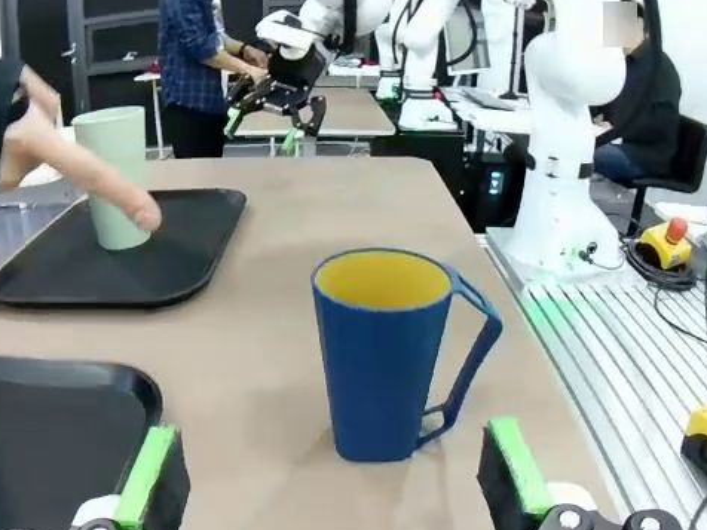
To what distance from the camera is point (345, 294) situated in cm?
31.8

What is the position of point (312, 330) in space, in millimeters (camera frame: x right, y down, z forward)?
(-35, 55, 455)

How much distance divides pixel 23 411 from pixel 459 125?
5.929 ft

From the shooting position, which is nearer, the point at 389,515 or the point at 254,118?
the point at 389,515

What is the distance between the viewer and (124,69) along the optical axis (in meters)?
4.386

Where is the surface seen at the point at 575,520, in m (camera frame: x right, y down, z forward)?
(0.045, 0.050, 0.092)

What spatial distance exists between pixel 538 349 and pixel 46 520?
0.386 m

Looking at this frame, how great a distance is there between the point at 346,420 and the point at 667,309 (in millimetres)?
704

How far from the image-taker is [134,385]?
368 millimetres

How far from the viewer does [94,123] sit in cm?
53.1

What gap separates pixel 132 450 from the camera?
0.313 m

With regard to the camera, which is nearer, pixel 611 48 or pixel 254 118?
pixel 611 48

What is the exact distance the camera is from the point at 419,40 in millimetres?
1830

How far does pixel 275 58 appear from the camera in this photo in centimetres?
75.2

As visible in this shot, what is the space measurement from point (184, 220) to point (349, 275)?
1.376 feet

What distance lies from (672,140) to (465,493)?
2539 mm

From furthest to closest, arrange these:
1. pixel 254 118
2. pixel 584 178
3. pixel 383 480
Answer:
pixel 254 118
pixel 584 178
pixel 383 480

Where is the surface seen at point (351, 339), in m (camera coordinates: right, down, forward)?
(-0.001, 0.038, 0.274)

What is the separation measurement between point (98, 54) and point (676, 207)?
4.814 metres

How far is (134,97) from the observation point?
4.487 m

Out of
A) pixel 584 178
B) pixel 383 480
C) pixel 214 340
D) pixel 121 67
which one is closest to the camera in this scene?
pixel 383 480

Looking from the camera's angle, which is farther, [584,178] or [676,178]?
[676,178]

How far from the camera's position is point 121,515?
0.305 feet
